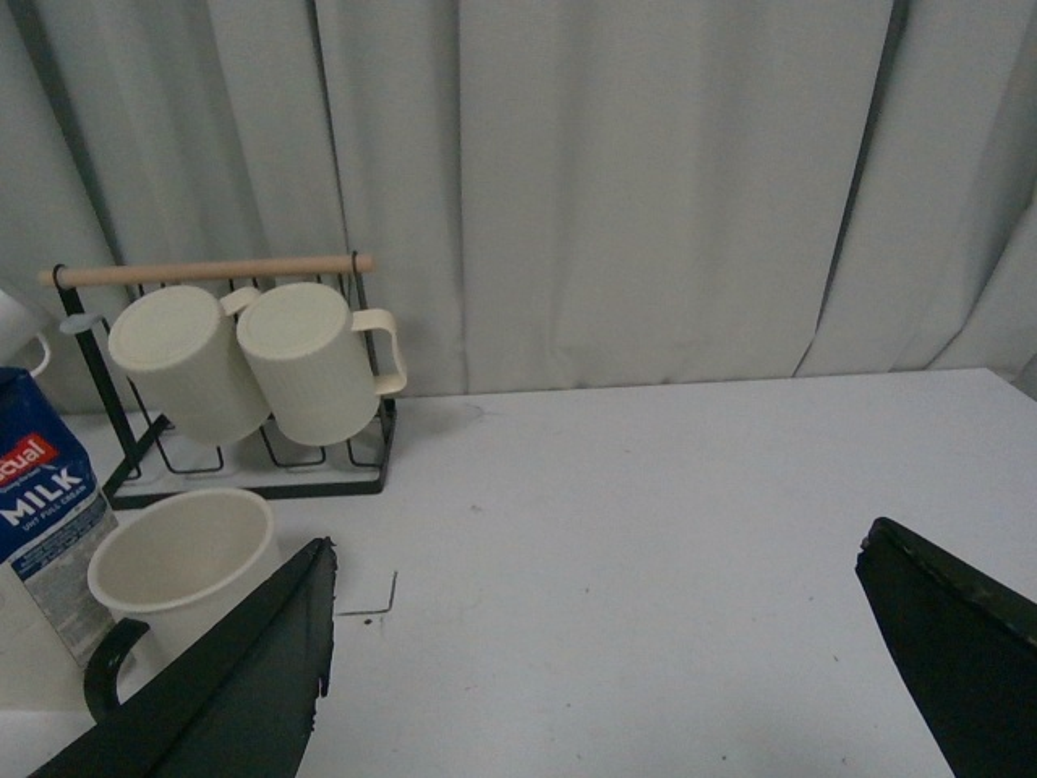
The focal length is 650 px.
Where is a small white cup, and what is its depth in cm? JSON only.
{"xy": [300, 341], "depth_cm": 42.1}
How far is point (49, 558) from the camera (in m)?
0.32
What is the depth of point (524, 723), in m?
0.35
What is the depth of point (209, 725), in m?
0.07
